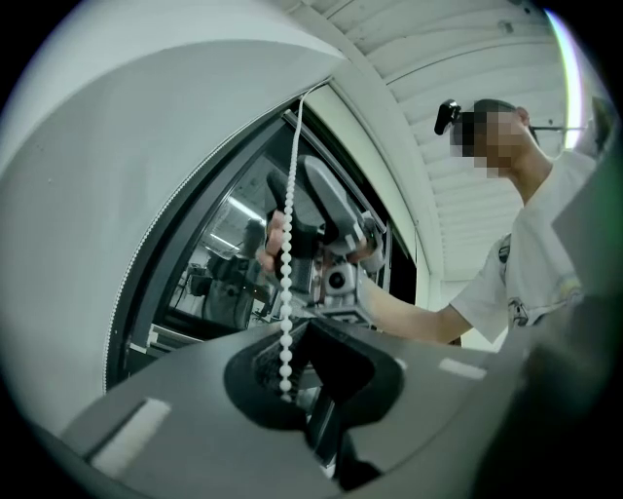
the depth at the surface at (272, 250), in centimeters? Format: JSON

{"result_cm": 13.6}

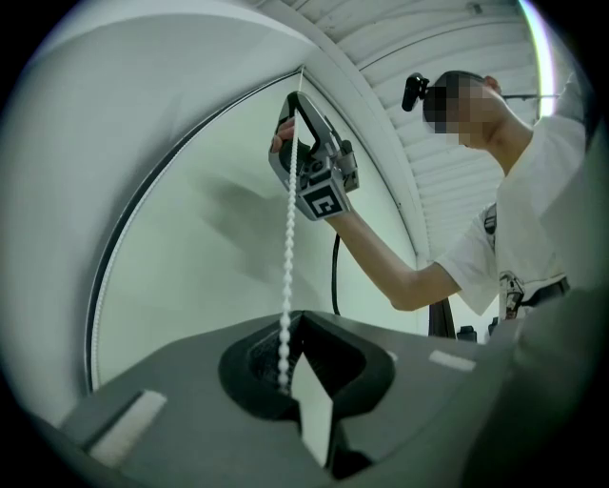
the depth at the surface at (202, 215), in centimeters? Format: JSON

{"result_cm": 20.0}

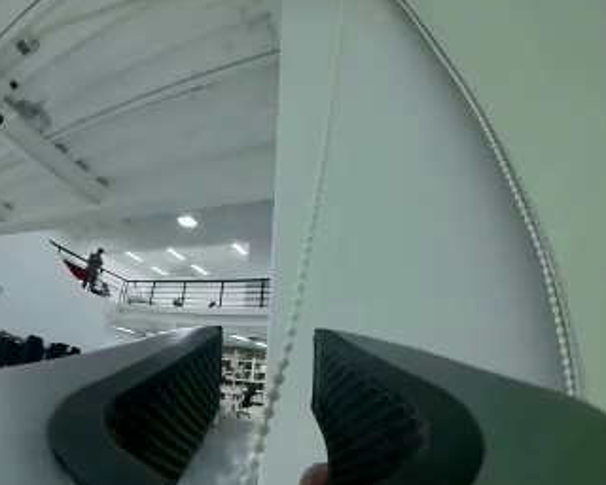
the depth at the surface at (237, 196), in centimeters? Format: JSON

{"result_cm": 166.9}

